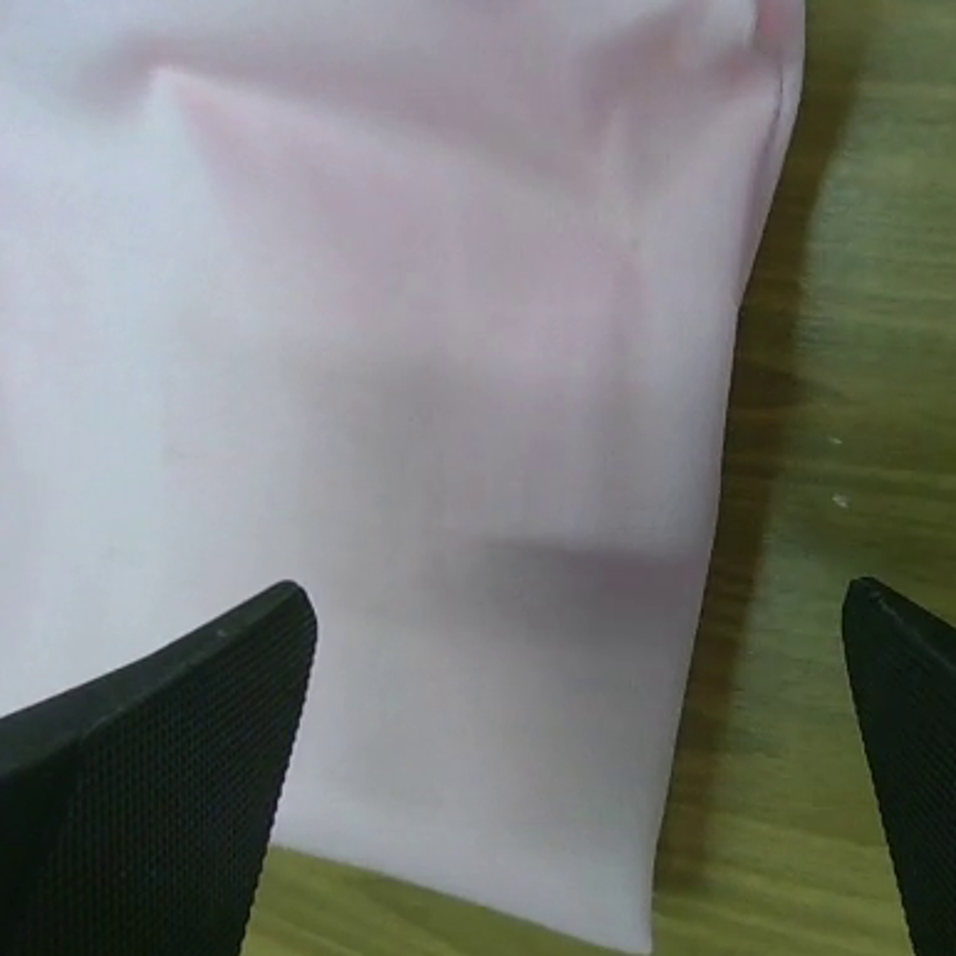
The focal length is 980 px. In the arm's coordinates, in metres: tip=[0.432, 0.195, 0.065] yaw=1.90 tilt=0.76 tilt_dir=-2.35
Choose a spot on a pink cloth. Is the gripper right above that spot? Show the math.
Pink cloth: at (283, 224)
Going straight down, the gripper lands at: (634, 558)
Error right in the picture ≈ -0.065 m
Error up in the picture ≈ 0.059 m
Picture right, in the arm's axes = (cos(yaw), sin(yaw)) = (cos(1.90), sin(1.90)) = (-0.323, 0.946)
Picture up, in the arm's axes = (-sin(yaw), cos(yaw)) = (-0.946, -0.323)
Move = error right * picture right + error up * picture up = -0.065 * (-0.323, 0.946) + 0.059 * (-0.946, -0.323) = (-0.035, -0.081) m
New position = tip + move = (0.432, 0.195) + (-0.035, -0.081) = (0.397, 0.114) m
Length of the move = sqrt((-0.035)^2 + (-0.081)^2) = 0.088 m
Lined up (within 0.02 m)? 0.088 >= 0.02, so no
